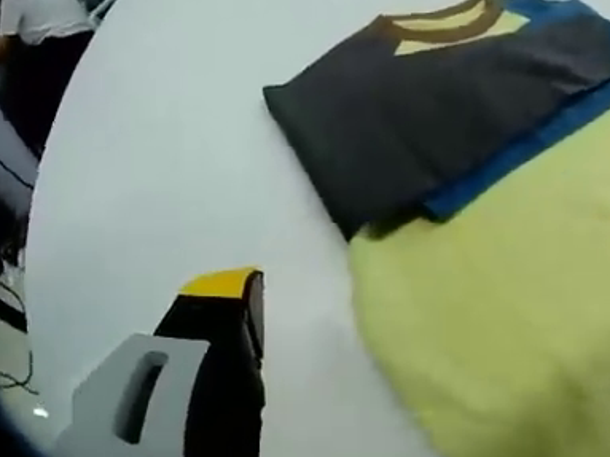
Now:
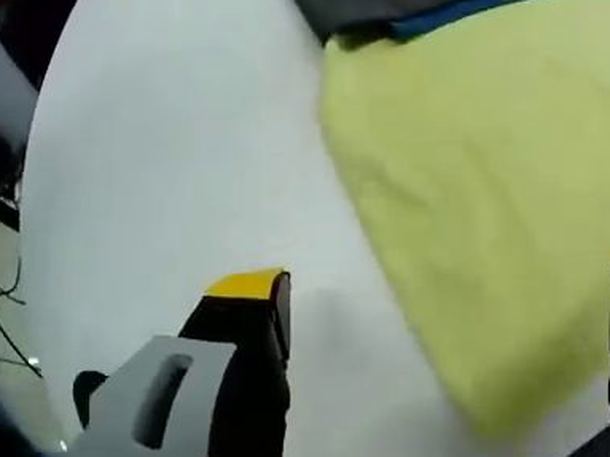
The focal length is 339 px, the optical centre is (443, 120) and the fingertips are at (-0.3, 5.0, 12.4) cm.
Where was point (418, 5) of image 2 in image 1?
[455, 168]
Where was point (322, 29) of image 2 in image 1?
[344, 217]
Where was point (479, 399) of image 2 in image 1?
out of view
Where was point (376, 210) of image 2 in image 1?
[440, 431]
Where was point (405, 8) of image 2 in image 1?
[441, 175]
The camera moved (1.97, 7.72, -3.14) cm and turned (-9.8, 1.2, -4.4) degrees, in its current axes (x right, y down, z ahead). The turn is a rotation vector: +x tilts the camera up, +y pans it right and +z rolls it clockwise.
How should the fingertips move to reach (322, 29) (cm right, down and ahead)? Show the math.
Same point in image 1: (344, 217)
Lens distortion: too large to triangulate
Depth ≈ 21.3 cm
Right of the camera ≈ -8.2 cm
Down from the camera ≈ -6.2 cm
From the fingertips = (right, down, depth) - fingertips = (-8.2, -6.2, 21.3) - (-0.3, 5.0, 12.4) = (-7.9, -11.2, 8.9) cm
Would closing now pinch that exact spot? no
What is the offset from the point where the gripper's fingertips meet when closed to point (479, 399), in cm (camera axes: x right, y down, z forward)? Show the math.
Same point in image 1: out of view, so can't triangulate
Depth ≈ 11.5 cm
Right of the camera ≈ 1.6 cm
Down from the camera ≈ 12.7 cm
From the fingertips = (right, down, depth) - fingertips = (1.6, 12.7, 11.5) - (-0.3, 5.0, 12.4) = (1.9, 7.7, -0.9) cm
Would closing now pinch that exact spot? no
